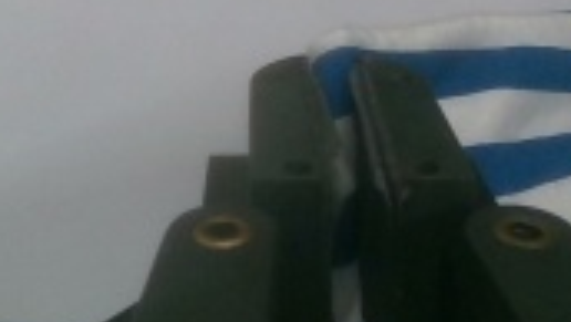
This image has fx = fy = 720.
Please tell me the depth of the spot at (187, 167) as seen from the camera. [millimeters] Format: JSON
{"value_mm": 257}
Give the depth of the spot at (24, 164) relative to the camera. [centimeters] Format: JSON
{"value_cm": 24.0}
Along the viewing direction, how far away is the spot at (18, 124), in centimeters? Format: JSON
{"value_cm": 25.0}
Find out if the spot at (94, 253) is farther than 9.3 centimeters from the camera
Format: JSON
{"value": true}
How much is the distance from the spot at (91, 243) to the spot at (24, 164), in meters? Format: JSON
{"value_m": 0.038}
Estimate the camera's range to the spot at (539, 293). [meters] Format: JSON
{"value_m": 0.064}
